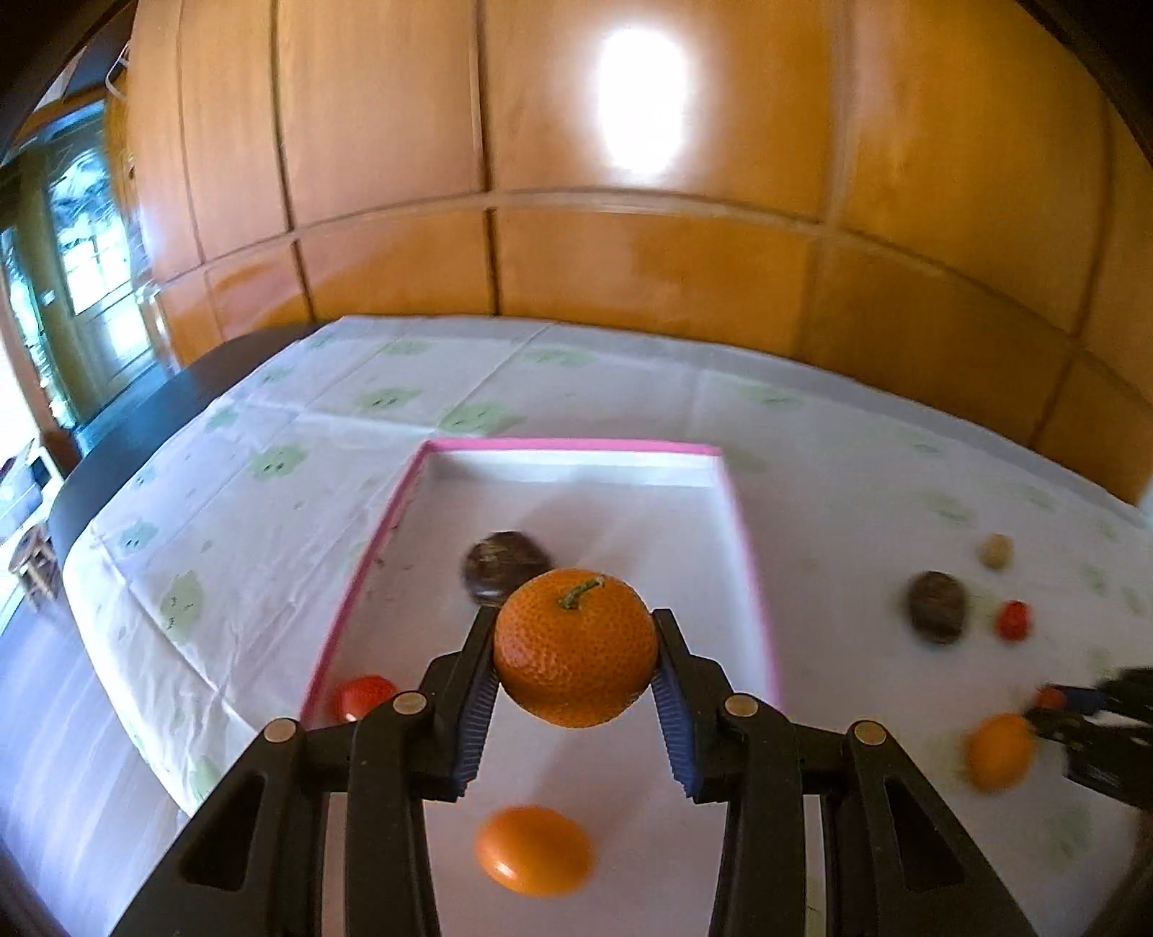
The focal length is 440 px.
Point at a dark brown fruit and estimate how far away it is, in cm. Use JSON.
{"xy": [505, 563], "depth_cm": 20.4}
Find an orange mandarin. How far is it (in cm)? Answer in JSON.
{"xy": [575, 647], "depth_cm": 8.7}
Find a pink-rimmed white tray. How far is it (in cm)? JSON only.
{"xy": [577, 449], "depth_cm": 26.8}
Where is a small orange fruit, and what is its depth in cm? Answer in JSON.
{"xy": [534, 849], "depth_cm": 10.8}
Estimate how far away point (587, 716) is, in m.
0.09
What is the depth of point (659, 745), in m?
0.16
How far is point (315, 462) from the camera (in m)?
0.32
